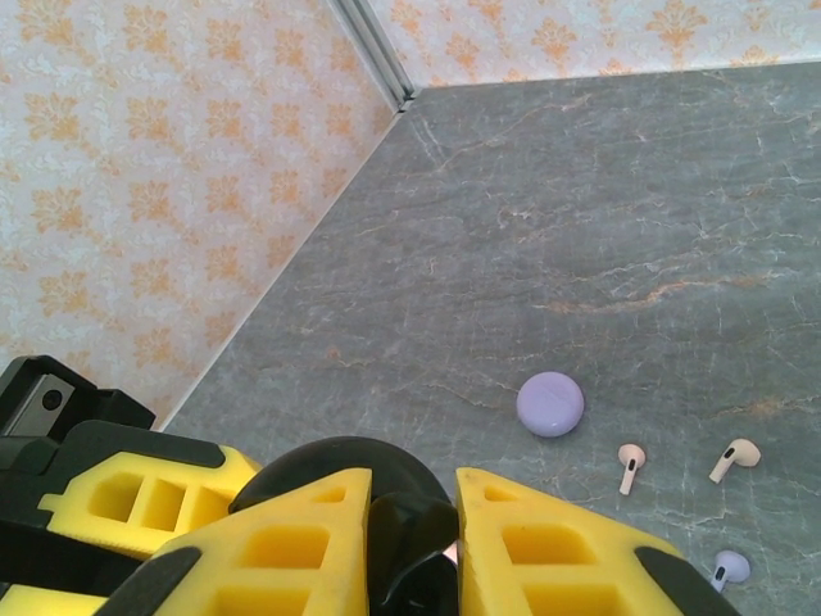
Query: If this shot were displayed unmirrored, unlike a selfie preview, is the pale earbud at (742, 452) on the right or left of the purple disc?
Result: right
Query: One statement says the purple disc is right of the image centre; another says it is left. Which should be rejected, the first or the second?
Result: the second
Query: Does dragging the pale earbud at (742, 452) leftward take it away from the middle of the image?
Result: no
